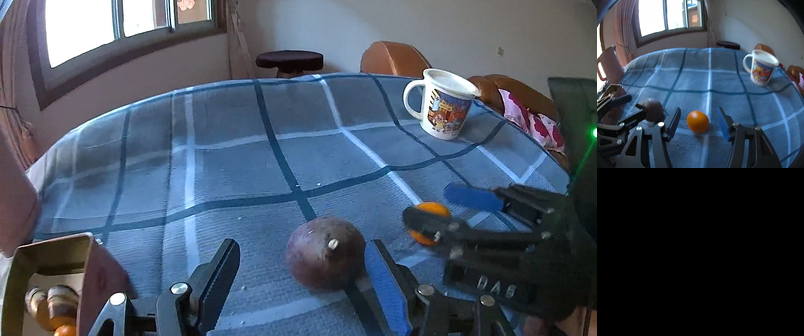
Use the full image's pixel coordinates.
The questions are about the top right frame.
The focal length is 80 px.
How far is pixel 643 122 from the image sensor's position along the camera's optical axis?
133 millimetres

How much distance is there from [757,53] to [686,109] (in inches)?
10.51

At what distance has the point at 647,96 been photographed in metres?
0.190

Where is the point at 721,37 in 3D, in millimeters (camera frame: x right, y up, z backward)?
(730, 1567, -1980)

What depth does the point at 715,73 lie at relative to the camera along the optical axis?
254 mm

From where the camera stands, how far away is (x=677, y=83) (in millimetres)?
230

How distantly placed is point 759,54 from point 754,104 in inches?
6.53

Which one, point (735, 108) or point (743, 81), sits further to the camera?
point (743, 81)

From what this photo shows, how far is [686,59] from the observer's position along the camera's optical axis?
0.297m

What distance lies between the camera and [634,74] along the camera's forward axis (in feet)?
0.994

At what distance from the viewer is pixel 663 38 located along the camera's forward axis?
1.059m

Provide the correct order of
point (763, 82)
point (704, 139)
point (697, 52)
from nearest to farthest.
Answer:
point (704, 139) < point (763, 82) < point (697, 52)

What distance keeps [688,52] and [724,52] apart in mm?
147

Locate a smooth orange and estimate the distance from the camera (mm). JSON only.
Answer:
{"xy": [698, 121], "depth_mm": 111}

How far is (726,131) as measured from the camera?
68 mm

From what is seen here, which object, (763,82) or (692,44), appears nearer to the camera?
(763,82)

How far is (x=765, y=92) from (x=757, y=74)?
0.061m

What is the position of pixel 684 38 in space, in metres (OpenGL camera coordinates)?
(-0.281, 1.067, -1.412)
